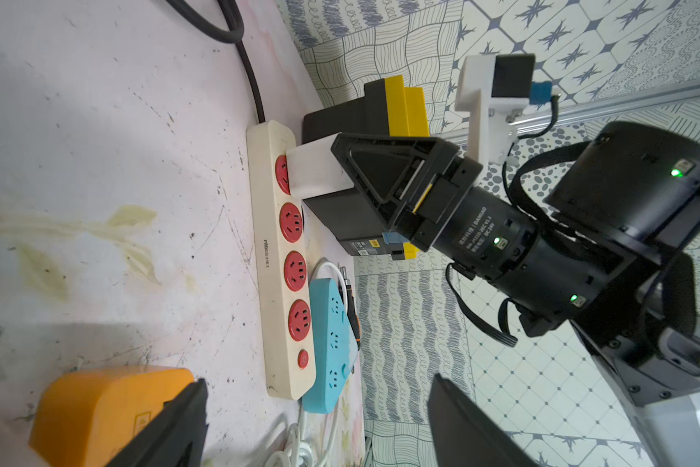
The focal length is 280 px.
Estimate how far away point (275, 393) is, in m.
0.260
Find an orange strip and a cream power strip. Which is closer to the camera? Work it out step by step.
Orange strip: pixel (102, 410), depth ≈ 9.9 cm
Cream power strip: pixel (276, 265), depth ≈ 25.7 cm
Depths: 9.9 < 25.7
Closer: orange strip
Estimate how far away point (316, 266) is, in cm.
44.1
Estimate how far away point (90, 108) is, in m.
0.134
